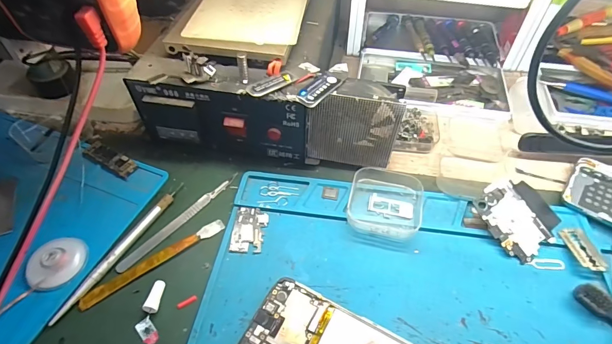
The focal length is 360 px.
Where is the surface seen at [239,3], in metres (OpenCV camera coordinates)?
(-0.067, -0.170, 0.359)

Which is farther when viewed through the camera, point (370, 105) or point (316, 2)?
point (316, 2)

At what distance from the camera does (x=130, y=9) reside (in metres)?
0.238

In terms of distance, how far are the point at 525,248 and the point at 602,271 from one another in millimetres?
54

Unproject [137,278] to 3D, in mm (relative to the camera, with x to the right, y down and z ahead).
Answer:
(-135, 86, 287)

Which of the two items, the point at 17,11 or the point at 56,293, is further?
the point at 56,293

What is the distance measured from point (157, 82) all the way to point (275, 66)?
10.2 cm

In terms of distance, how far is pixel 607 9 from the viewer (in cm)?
46.7

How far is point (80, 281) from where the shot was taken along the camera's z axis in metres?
0.281

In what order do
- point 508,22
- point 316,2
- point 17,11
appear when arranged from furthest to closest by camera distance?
point 508,22 → point 316,2 → point 17,11

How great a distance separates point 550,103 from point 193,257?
16.20 inches

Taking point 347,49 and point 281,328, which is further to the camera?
point 347,49

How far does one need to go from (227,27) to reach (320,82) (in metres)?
0.109

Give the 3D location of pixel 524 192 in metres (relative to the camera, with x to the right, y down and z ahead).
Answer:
(0.193, 0.018, 0.316)

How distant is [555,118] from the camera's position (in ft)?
1.312

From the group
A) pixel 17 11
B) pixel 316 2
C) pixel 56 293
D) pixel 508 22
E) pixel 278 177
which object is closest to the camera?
pixel 17 11

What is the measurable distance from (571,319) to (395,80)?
0.301m

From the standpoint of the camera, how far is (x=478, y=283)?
0.282 metres

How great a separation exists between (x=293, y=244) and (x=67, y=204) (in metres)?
0.204

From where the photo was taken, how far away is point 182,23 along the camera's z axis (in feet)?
1.085

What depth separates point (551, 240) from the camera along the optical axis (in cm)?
30.0

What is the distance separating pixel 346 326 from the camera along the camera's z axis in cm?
25.4

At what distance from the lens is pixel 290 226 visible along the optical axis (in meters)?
0.316
